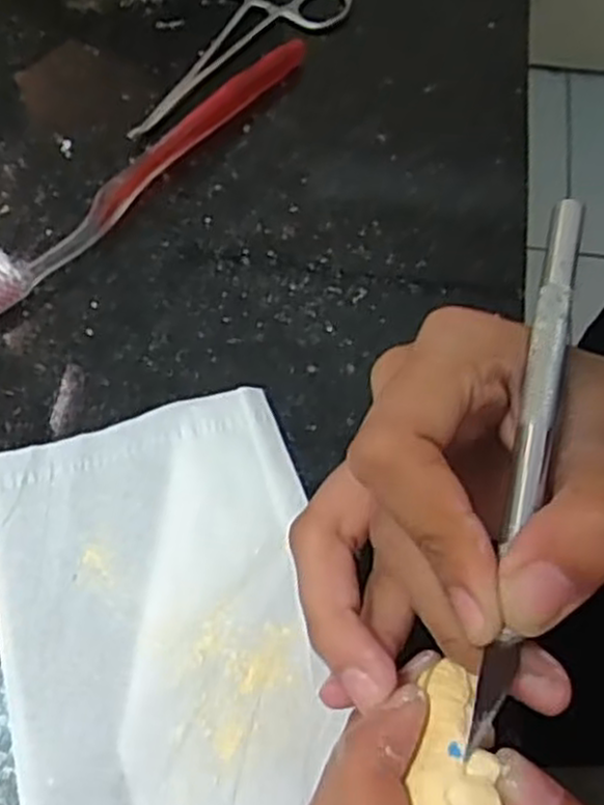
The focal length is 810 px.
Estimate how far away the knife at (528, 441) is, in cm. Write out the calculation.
Edge pixels: (570, 198), (485, 741)
Real span parallel to the image plane: about 12.7 cm
Apparent span = sqrt((570 - 485)^2 + (741 - 198)^2) = 550 px
Distance = focal length * real span / apparent span = 810 * 12.7 / 550 = 18.7 cm
